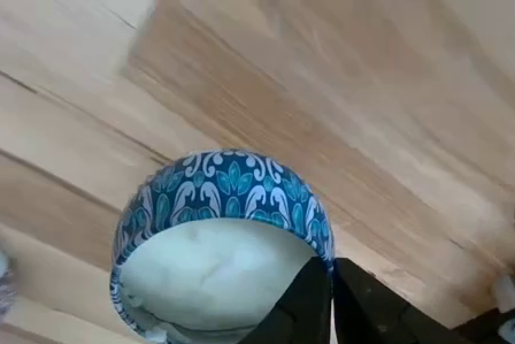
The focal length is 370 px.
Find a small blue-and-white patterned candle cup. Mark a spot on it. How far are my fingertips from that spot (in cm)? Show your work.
Where the fingertips would meet: pixel (337, 272), depth ≈ 10.9 cm
Small blue-and-white patterned candle cup: pixel (222, 229), depth ≈ 10.5 cm
Ahead = object depth − fingertip depth = 10.5 − 10.9 = -0.4 cm
Right of the fingertips ≈ -3.3 cm
Down from the fingertips ≈ -1.3 cm
Distance = √(ahead² + right² + down²) = √((-0.4)² + (-3.3)² + (-1.3)²) = 3.6 cm
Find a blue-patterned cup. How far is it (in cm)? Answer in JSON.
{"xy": [225, 183], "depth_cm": 9.2}
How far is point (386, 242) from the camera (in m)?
0.182
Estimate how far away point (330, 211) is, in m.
0.168
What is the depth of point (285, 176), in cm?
10.3
